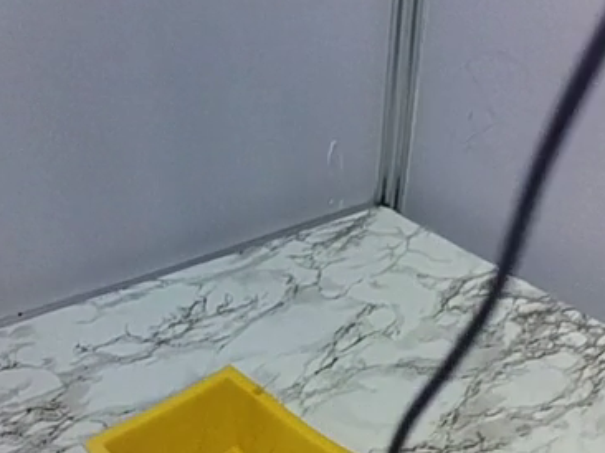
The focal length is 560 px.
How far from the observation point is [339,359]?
1.656 ft

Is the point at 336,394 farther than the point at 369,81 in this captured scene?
No

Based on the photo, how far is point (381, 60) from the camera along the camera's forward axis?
73.9cm

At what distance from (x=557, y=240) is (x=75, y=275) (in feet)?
1.868

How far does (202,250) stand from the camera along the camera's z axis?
684 millimetres

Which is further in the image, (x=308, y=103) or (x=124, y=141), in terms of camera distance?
(x=308, y=103)

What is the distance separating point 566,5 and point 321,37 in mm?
298

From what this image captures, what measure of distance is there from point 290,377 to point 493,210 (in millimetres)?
375

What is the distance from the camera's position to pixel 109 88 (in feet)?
1.757

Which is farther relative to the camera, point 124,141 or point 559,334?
point 124,141

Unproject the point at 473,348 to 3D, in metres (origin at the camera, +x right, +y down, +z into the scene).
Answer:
(0.166, 0.120, 0.519)

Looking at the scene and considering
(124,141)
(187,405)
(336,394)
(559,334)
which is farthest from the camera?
(124,141)

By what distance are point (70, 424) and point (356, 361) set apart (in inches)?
10.27

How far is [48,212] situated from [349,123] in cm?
40.9

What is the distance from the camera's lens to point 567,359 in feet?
1.629

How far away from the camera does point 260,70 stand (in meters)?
0.634

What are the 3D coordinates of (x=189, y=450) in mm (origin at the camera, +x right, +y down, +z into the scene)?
(-82, 158, 371)

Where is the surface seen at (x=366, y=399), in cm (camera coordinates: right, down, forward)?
(5.3, 14.8, 46.0)

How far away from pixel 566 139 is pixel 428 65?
8.96 inches

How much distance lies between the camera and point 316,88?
694 mm

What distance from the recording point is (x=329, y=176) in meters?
0.766

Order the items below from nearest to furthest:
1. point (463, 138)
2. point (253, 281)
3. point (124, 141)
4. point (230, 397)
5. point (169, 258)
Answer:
point (230, 397)
point (124, 141)
point (253, 281)
point (169, 258)
point (463, 138)

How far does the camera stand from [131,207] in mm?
603
